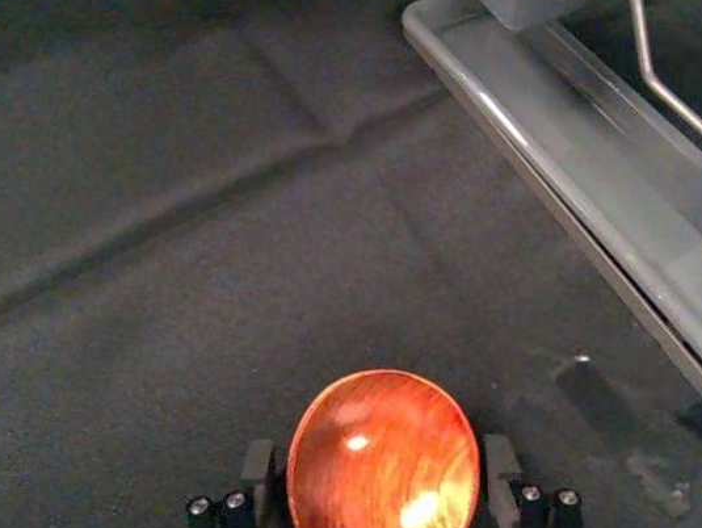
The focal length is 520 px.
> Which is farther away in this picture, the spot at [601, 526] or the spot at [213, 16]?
The spot at [213, 16]
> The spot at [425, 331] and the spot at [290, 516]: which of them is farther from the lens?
The spot at [425, 331]
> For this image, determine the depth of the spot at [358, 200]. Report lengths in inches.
9.4 inches
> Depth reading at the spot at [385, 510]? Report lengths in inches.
7.0 inches
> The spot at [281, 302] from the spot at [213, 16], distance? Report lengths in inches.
7.2 inches
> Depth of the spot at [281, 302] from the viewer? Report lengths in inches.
8.5 inches
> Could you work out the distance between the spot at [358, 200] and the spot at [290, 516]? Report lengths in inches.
5.3 inches
